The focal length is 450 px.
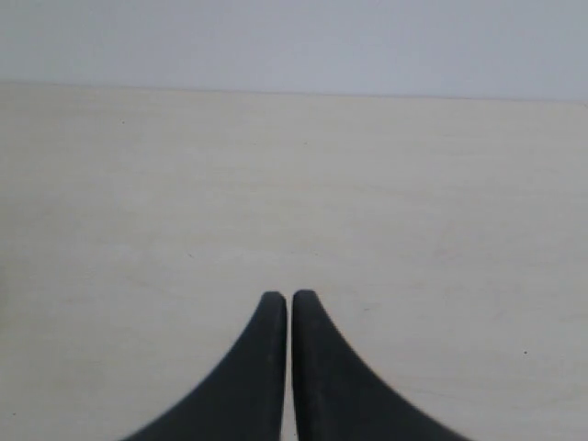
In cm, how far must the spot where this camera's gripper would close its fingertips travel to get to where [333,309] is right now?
21.9

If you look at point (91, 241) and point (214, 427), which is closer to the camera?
point (214, 427)

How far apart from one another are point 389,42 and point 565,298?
398 mm

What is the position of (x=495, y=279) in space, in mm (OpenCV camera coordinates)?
(159, 61, 358)

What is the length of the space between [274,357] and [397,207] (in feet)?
1.21

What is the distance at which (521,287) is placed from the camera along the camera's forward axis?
1.155ft

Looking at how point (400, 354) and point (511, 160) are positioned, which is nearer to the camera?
point (400, 354)

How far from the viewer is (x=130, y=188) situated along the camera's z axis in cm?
45.8

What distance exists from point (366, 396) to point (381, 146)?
0.48 metres

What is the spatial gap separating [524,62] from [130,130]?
522mm

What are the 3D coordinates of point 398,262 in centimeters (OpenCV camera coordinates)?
(8.7, 4.9, 37.3)

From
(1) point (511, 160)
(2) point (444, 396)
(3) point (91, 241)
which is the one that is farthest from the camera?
(1) point (511, 160)

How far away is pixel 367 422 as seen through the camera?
6.3 cm

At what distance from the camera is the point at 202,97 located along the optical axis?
25.53 inches

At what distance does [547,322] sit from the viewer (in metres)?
0.32

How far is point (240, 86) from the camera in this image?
0.67 m

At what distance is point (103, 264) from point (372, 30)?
1.461 ft

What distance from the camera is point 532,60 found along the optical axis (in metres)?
0.61

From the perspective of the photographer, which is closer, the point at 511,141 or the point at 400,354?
the point at 400,354

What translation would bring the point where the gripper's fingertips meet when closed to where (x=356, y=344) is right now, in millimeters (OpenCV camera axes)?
(44, 64, 188)

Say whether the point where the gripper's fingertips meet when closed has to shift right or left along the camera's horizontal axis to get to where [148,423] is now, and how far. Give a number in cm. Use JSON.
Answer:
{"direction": "left", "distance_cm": 8.3}

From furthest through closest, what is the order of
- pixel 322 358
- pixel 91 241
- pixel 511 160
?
pixel 511 160 > pixel 91 241 > pixel 322 358

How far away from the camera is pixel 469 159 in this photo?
0.51m

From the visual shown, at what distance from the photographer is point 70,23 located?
629mm

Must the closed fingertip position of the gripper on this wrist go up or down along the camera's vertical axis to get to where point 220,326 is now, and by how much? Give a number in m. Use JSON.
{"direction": "down", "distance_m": 0.055}

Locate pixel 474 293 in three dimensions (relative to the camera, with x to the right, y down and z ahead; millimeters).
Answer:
(138, 69, 346)

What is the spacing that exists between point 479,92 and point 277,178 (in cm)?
35.0
